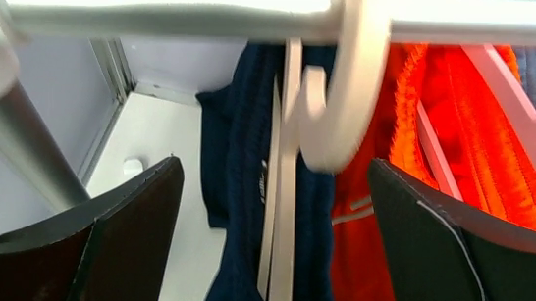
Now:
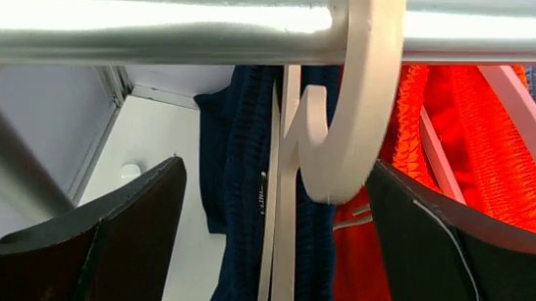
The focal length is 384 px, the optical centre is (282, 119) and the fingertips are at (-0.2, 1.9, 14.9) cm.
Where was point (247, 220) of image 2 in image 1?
[249, 204]
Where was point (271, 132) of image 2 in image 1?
[272, 121]
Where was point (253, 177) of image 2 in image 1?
[254, 164]
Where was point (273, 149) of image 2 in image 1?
[274, 137]
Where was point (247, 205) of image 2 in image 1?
[249, 190]
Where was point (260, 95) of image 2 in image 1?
[262, 85]
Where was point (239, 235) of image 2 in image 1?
[240, 218]
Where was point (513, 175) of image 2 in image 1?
[506, 167]
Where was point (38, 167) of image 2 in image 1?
[57, 150]
